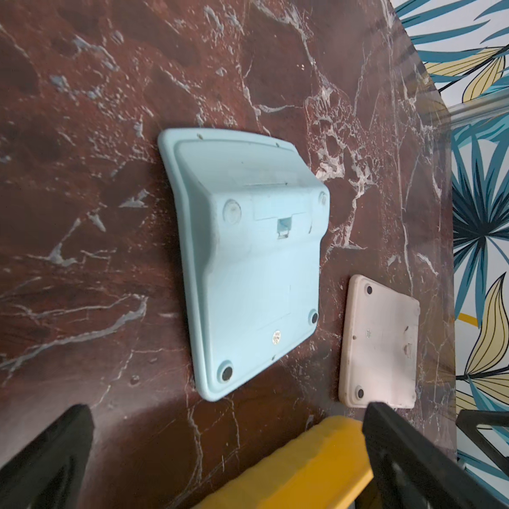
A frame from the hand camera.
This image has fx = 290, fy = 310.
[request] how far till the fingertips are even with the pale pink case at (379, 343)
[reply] 0.16 m.
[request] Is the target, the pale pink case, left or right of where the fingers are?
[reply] Right.
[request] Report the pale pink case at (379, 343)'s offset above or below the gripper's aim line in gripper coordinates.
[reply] Down 0.12 m.
